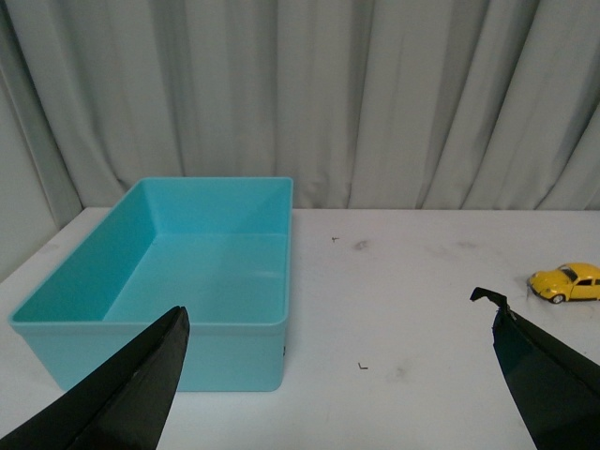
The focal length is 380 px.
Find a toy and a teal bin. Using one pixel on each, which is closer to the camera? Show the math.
Toy: pixel (576, 280), depth ≈ 46.6 cm
Teal bin: pixel (201, 244), depth ≈ 59.0 cm
Depths: 46.6 < 59.0
Closer to the camera: toy
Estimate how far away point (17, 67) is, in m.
0.54
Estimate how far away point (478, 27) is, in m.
0.53
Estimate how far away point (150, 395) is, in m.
0.08
